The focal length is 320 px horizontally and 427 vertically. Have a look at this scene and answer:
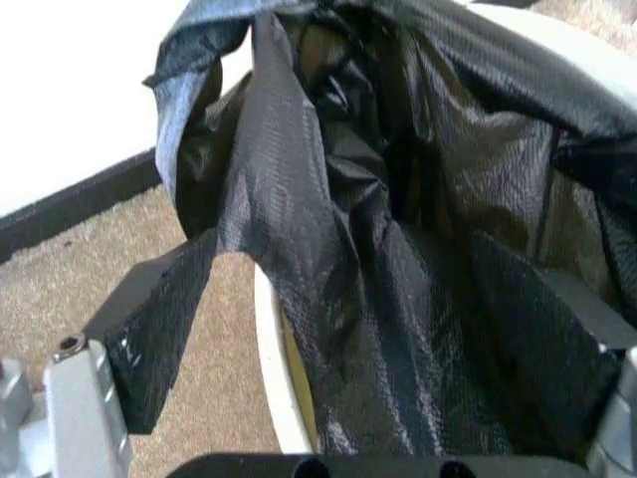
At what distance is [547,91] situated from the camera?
4.19 inches

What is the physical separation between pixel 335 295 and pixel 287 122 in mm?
49

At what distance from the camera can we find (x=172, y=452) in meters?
0.343

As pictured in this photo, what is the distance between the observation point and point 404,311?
4.23 inches

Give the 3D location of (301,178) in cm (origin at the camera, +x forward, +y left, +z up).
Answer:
(11.4, 0.6, 1.6)

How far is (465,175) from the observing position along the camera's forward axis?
0.120 meters

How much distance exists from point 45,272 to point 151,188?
0.147 metres

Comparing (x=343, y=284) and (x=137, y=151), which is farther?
(x=137, y=151)

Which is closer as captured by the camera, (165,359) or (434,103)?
(165,359)

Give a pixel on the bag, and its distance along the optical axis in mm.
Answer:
[328, 259], 112 mm

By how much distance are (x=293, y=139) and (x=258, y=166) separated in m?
0.015

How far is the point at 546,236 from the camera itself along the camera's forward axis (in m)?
0.112

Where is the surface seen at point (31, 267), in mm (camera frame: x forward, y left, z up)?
(402, 360, -26)

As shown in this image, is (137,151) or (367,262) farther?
(137,151)

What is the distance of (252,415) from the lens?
358mm

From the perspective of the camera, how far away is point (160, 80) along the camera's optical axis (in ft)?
0.509

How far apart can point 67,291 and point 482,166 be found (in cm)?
46.8

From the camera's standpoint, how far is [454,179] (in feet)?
0.399
